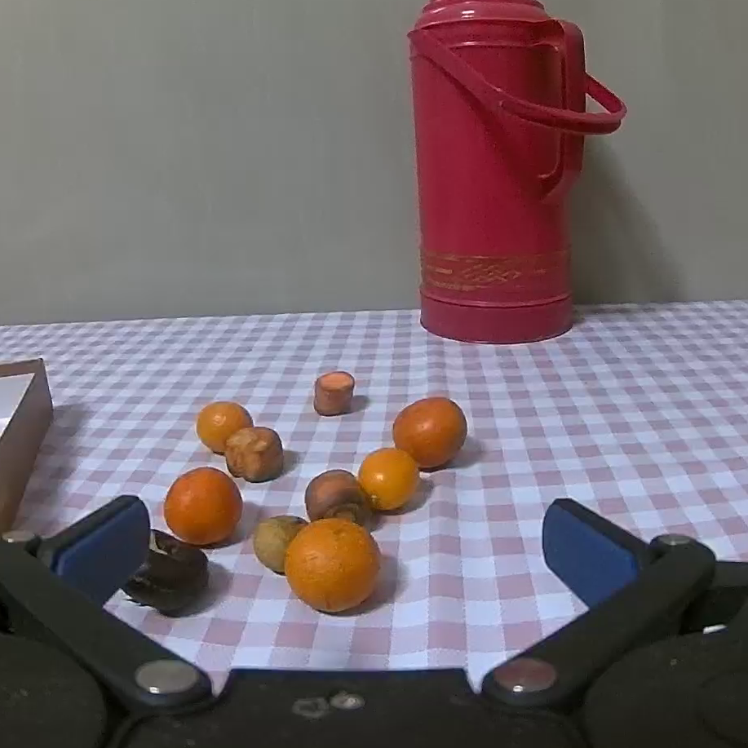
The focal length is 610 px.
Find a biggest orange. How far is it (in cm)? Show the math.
Position in the image: (333, 558)
Endpoints: (290, 540), (373, 588)
Apparent span = sqrt((373 - 290)^2 + (588 - 540)^2) = 96 px
Real span: about 3.8 cm
Depth = focal length * real span / apparent span = 610 * 3.8 / 96 = 24.1 cm
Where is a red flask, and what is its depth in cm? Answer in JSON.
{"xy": [501, 82], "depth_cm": 46.2}
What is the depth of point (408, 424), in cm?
33.3
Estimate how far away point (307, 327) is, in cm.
62.0
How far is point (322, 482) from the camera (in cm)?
28.5
